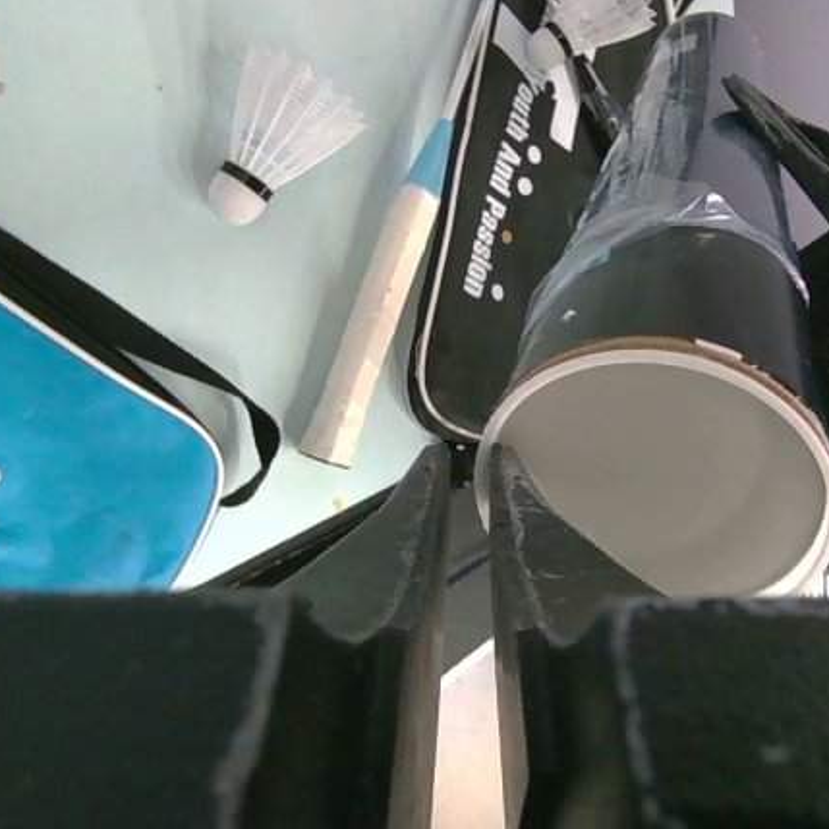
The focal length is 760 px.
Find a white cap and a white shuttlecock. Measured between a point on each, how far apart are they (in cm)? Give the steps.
White cap: at (232, 200), depth ≈ 35.4 cm
White shuttlecock: at (292, 118), depth ≈ 37.2 cm
Gap in the image plane ≈ 5.0 cm
Depth gap = 37.2 - 35.4 = 1.8 cm
Distance = √(gap in the image plane² + depth gap²) = √(5.0² + 1.8²) = 5.3 cm
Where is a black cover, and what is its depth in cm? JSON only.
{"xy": [468, 331], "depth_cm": 47.5}
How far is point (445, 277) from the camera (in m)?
0.462
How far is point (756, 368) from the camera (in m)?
0.125
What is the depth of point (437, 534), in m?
0.109
